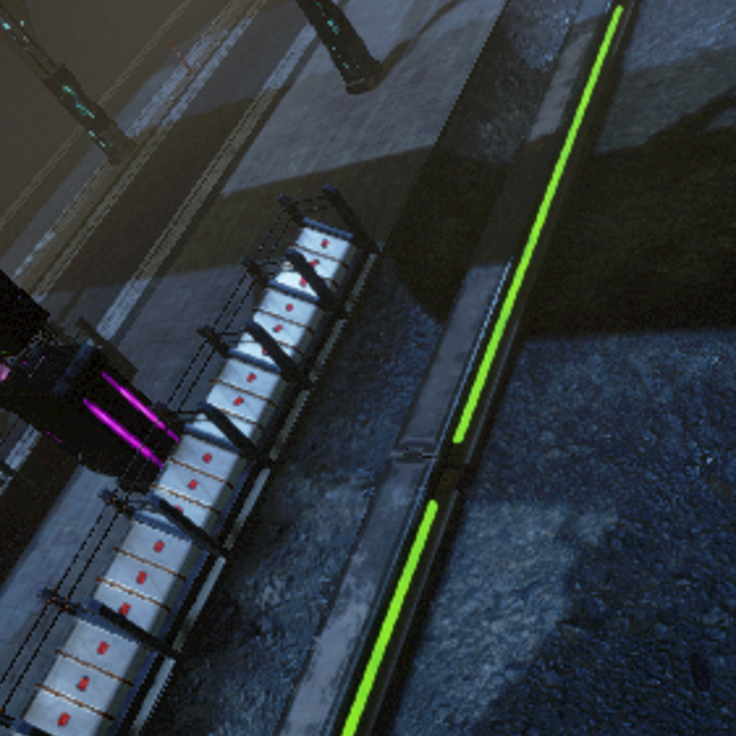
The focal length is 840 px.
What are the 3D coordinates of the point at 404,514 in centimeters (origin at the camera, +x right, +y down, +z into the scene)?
(41, 159, 909)

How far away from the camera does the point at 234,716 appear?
29.4 ft

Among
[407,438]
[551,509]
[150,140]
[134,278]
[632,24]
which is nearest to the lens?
[551,509]

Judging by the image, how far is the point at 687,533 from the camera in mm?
8061

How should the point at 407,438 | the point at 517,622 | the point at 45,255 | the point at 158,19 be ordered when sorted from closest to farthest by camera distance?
the point at 517,622, the point at 407,438, the point at 45,255, the point at 158,19

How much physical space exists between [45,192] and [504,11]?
43.3 ft

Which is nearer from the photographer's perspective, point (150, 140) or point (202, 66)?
point (150, 140)

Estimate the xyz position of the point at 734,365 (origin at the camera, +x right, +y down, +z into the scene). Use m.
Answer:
(3.96, -0.03, 8.99)

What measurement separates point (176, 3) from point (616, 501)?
2540 cm

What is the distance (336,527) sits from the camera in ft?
33.1

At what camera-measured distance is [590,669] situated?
772 centimetres

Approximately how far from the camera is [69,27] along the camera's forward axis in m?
24.8

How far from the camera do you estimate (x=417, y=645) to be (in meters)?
8.84

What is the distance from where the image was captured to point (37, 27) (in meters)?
23.8

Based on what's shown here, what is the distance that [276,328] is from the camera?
436 inches

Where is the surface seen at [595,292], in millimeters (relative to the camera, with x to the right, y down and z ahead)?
(2956, -986, 10800)

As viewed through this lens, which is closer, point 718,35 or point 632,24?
point 718,35

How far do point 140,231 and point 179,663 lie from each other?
10402mm

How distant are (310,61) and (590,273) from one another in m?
9.95

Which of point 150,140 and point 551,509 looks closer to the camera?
point 551,509

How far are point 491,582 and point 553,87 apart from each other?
8053 mm

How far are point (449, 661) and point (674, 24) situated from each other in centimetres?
1100

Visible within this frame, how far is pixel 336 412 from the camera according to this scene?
10.8 meters
